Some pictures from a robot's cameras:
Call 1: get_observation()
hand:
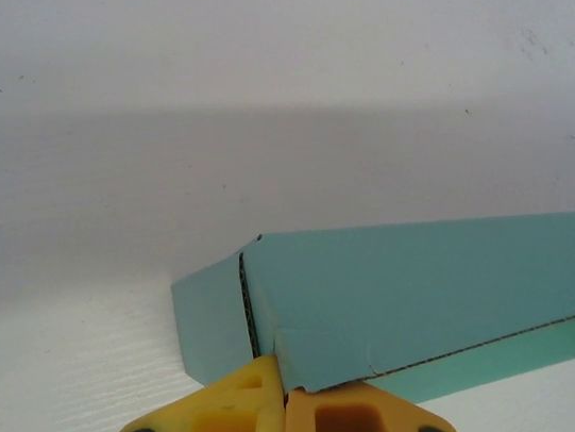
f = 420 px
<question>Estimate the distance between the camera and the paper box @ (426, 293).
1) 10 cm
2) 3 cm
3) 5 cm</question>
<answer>1)</answer>
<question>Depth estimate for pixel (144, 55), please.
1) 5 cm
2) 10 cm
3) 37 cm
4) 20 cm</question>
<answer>4)</answer>
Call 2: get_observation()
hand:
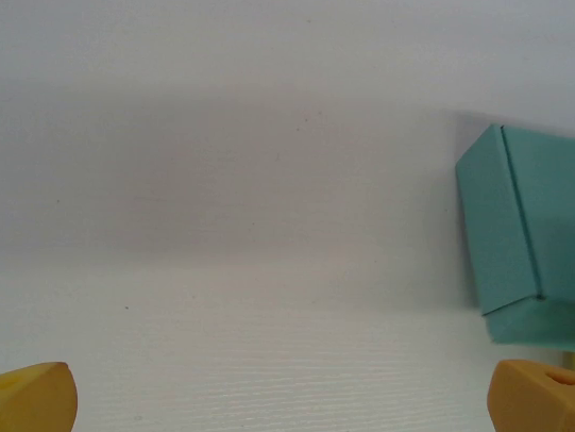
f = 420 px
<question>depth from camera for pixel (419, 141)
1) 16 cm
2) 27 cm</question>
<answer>2)</answer>
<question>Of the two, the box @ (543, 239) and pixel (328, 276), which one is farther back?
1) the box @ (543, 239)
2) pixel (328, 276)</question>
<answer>2)</answer>
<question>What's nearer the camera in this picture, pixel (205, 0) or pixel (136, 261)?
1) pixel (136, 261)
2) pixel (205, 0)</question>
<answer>1)</answer>
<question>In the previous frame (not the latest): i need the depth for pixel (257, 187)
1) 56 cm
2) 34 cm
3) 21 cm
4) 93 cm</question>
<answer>3)</answer>
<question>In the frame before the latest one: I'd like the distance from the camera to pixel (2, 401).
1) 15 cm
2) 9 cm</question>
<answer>1)</answer>
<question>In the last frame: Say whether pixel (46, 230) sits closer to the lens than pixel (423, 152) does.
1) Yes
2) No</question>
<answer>1)</answer>
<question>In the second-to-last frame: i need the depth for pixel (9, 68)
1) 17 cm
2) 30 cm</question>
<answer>1)</answer>
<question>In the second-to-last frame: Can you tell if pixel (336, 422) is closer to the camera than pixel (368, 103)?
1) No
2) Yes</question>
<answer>2)</answer>
